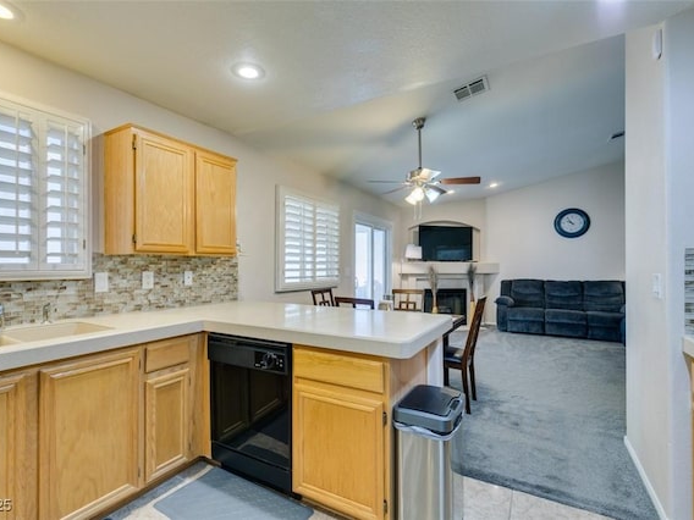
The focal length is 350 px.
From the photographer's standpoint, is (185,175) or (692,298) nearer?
(692,298)

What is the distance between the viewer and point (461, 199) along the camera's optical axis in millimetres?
7427

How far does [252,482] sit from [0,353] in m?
1.40

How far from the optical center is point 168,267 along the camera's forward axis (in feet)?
8.38

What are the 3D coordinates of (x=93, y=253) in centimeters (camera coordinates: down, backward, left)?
(-4, -211, 159)

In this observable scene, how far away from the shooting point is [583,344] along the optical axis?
216 inches

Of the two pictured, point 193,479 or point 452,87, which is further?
point 452,87

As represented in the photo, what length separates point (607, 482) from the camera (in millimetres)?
2044

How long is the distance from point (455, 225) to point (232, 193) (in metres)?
5.75

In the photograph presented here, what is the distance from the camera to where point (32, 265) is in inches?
70.4

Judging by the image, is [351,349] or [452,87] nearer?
[351,349]

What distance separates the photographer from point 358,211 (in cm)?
554

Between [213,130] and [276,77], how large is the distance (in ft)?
3.43

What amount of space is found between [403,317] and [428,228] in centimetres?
562

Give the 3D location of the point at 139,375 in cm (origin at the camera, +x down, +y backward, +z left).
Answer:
(60, -175, 107)

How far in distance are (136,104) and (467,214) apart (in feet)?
21.2

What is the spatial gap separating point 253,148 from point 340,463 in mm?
2851

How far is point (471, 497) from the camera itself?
190 cm

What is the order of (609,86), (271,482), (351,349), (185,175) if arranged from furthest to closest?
(609,86) > (185,175) > (271,482) > (351,349)

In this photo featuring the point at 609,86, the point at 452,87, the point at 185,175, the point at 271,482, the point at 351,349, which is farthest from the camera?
the point at 609,86

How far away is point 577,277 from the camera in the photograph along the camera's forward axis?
660 centimetres

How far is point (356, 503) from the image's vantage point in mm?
1582

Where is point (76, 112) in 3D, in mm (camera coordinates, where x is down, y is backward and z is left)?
(-886, -2026, 1631)
